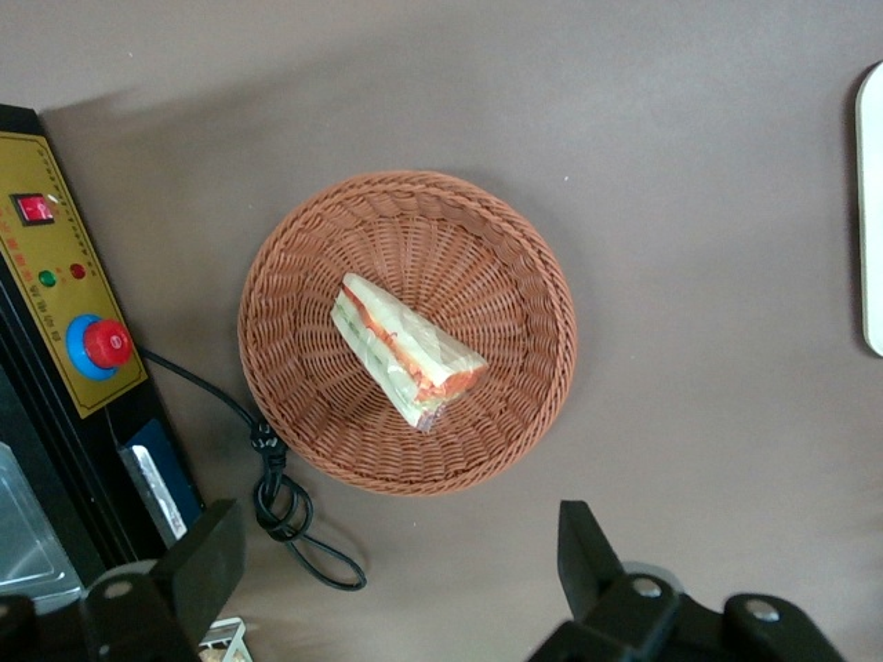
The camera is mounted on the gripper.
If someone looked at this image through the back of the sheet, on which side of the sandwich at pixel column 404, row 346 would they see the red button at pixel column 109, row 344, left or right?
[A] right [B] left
[A] right

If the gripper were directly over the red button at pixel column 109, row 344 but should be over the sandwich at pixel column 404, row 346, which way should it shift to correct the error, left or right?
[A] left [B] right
[B] right

